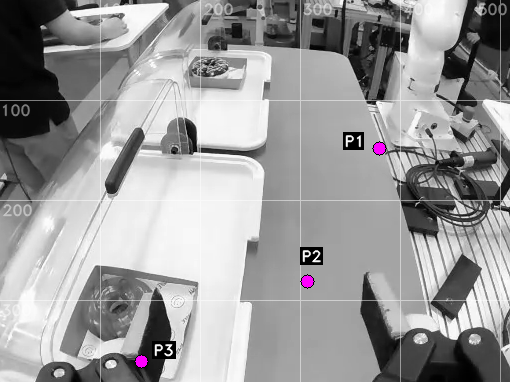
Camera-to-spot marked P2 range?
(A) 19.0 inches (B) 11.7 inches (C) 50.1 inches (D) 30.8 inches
A
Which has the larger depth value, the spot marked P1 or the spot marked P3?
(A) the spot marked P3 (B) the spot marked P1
B
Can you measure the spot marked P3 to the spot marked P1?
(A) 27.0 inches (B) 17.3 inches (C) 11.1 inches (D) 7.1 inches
A
